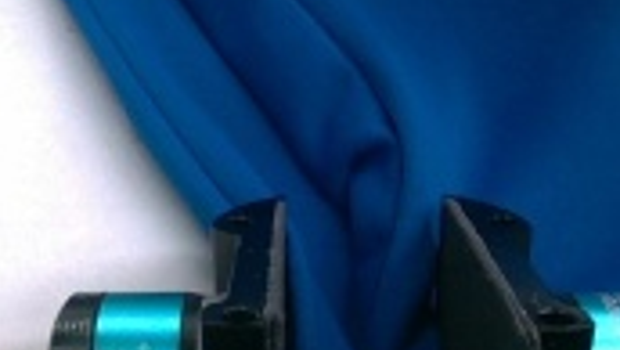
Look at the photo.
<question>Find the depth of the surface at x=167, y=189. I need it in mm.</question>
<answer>Around 132 mm.</answer>
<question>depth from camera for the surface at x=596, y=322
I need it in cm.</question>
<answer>Close to 8.3 cm.</answer>
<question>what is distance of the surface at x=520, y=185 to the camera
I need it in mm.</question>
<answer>Roughly 150 mm from the viewpoint.</answer>
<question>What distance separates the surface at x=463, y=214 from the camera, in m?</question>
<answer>Depth: 0.105 m.</answer>
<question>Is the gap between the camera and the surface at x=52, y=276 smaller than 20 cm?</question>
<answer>Yes</answer>
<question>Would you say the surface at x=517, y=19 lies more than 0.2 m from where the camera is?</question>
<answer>No</answer>
